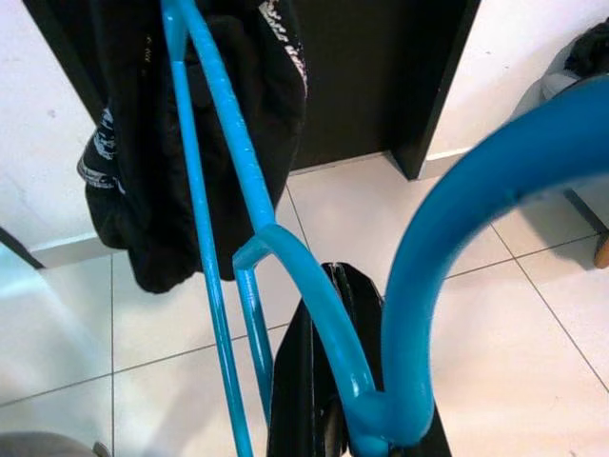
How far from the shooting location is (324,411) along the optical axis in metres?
0.066

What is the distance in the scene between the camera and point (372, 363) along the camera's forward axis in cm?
7.0

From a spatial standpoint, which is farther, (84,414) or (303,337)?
(84,414)

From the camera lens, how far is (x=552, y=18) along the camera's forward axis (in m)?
0.874

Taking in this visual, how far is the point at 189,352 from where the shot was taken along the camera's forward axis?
0.953m

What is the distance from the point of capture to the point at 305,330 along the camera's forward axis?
77 millimetres

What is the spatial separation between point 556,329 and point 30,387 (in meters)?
1.260

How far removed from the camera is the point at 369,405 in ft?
0.206

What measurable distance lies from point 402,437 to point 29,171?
0.979 meters

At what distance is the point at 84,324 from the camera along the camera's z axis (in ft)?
3.143

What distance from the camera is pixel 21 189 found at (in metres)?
0.849

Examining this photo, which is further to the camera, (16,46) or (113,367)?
(113,367)

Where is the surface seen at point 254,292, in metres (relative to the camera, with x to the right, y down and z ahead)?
(-0.017, 0.023, 0.133)

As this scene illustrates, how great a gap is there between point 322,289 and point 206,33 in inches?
5.06

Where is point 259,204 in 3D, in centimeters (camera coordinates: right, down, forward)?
(-1.3, -0.6, 10.9)

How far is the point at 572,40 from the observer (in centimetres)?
93.2

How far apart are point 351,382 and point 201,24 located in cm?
15.4

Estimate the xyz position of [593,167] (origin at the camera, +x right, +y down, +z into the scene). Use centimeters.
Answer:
(3.7, -0.7, 4.9)

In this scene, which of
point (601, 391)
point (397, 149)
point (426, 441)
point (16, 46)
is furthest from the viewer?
point (397, 149)

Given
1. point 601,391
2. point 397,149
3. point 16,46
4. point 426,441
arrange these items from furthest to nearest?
point 397,149 > point 601,391 > point 16,46 > point 426,441

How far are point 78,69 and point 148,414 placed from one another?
0.725 meters

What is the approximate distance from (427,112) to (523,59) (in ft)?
0.824
